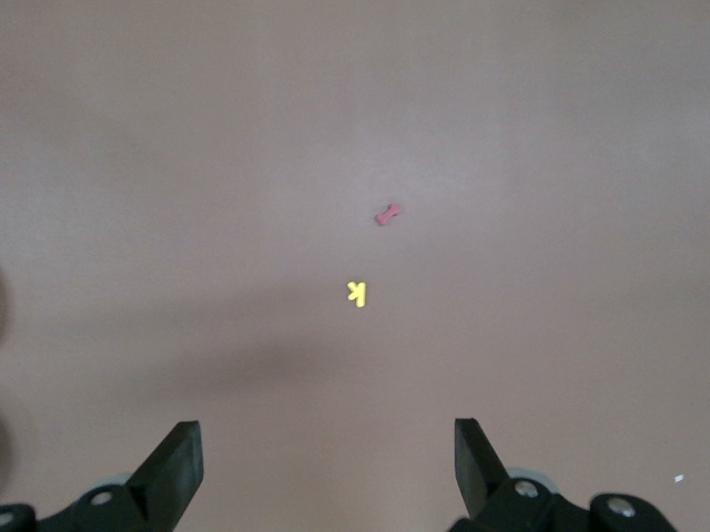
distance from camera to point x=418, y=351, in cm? 60.5 centimetres.
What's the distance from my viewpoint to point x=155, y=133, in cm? 55.7 centimetres.
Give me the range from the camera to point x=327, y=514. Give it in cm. 62.3 centimetres.
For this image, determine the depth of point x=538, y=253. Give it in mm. 599 millimetres.
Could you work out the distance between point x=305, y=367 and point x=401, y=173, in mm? 297 millimetres.
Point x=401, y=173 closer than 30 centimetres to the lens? No.
